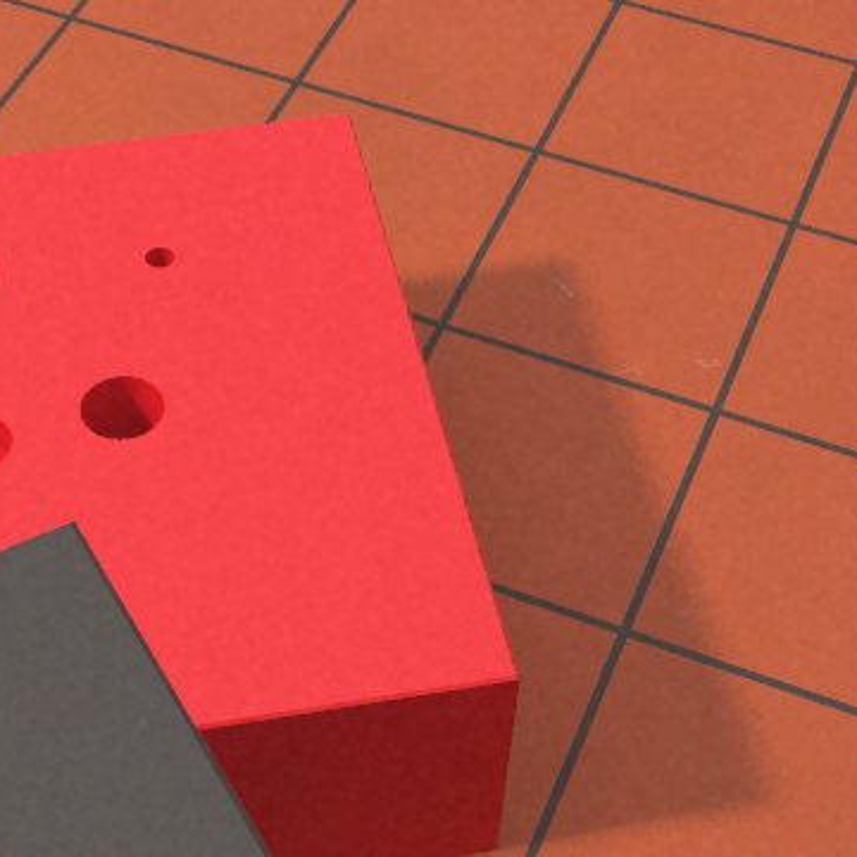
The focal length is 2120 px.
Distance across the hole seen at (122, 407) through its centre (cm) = 1.3
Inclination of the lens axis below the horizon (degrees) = 49
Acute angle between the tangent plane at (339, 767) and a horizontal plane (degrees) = 90
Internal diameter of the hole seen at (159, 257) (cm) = 0.5
